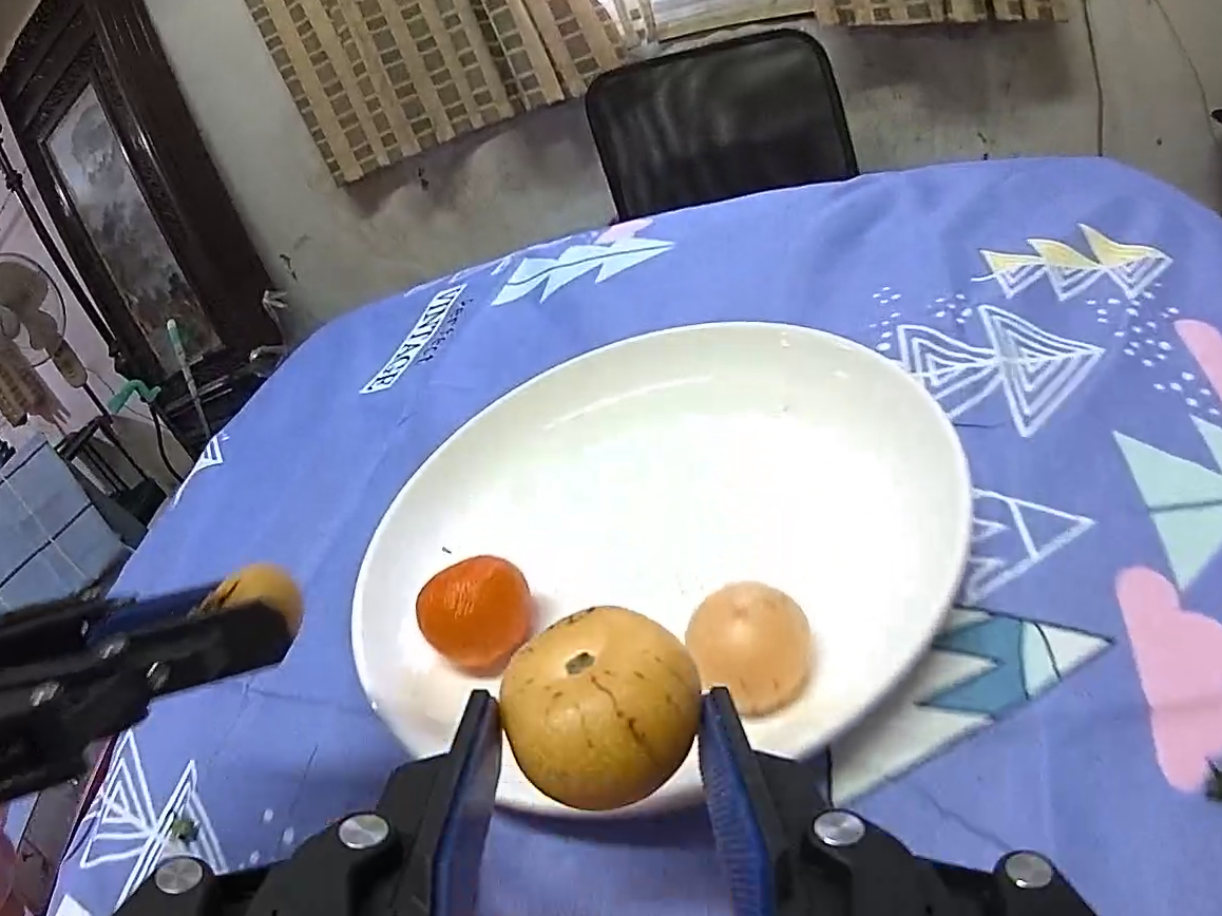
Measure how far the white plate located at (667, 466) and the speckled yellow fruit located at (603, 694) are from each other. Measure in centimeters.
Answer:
Approximately 21.1 centimeters
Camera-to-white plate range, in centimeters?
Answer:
Approximately 30.5 centimeters
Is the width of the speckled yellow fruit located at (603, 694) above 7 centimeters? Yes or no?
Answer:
No
